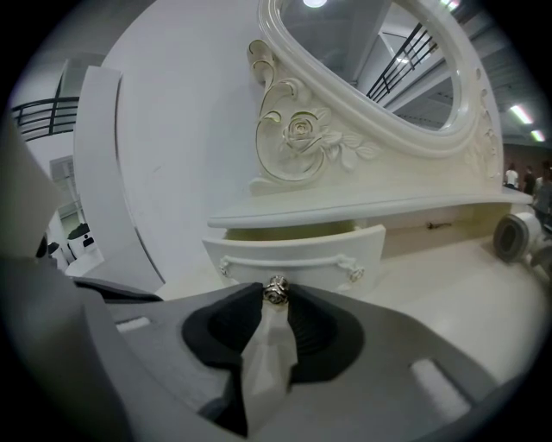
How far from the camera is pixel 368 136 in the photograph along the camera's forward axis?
166mm

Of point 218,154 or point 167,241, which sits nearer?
point 218,154

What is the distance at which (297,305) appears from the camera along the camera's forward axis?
0.277 feet

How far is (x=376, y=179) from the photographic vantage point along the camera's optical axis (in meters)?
0.188

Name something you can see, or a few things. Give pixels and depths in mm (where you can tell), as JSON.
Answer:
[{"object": "shelf", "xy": [362, 210], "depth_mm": 94}, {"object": "table", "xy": [457, 286]}, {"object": "drawer", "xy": [297, 251], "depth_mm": 103}]

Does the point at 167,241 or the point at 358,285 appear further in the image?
the point at 167,241

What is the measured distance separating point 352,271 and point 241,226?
0.111 m

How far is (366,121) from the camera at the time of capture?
15.0cm

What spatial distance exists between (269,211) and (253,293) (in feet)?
0.238

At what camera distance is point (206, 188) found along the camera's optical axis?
320mm

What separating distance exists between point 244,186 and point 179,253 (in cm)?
42.5

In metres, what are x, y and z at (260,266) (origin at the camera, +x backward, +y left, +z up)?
(-0.111, 0.014, -0.040)

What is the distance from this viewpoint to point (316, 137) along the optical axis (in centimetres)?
17.6

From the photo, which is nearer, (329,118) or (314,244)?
(314,244)

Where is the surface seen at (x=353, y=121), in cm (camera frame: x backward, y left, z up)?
(-16.1, -12.3, 16.0)

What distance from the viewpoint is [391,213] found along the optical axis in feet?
0.296

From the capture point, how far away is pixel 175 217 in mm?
394

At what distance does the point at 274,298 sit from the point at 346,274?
6.5 cm
